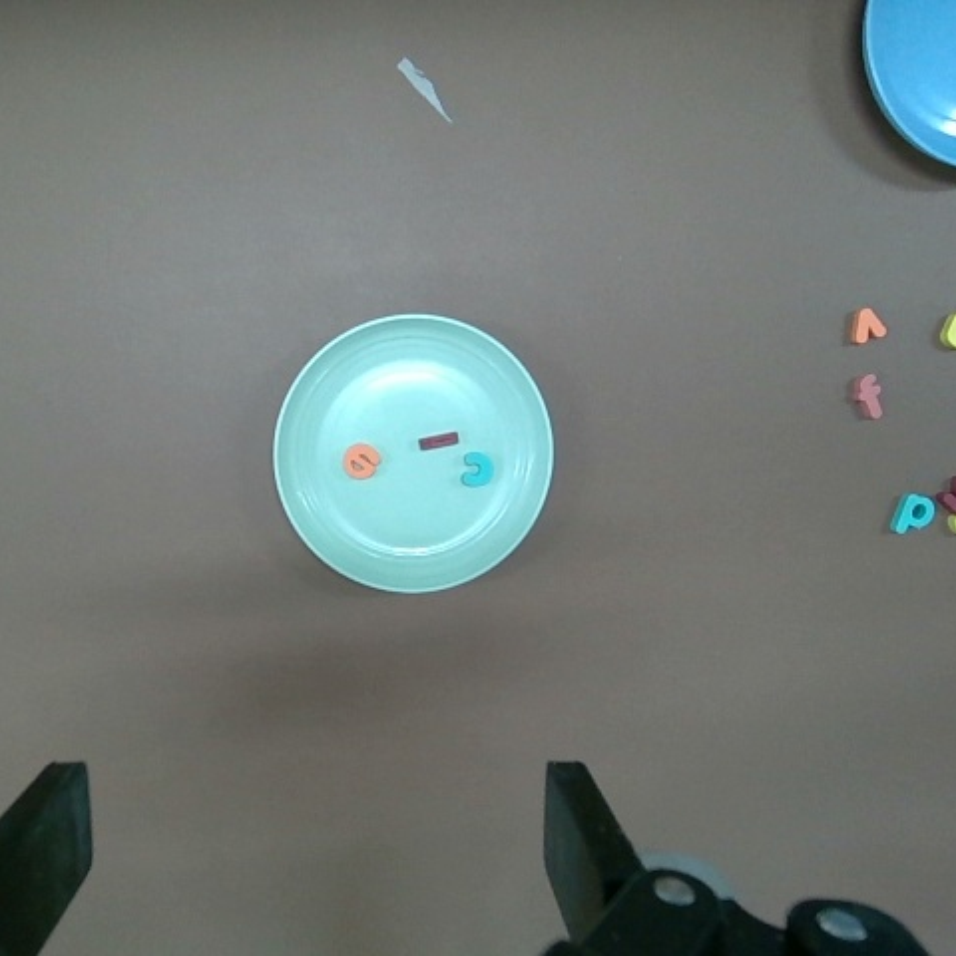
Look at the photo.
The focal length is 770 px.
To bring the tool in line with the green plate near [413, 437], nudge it right.
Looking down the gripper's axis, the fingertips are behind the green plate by 40.6 cm.
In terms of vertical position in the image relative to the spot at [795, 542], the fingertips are further down.
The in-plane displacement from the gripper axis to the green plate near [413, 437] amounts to 4.2 cm to the right and 6.3 cm up.
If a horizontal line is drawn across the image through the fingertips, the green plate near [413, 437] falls above it.
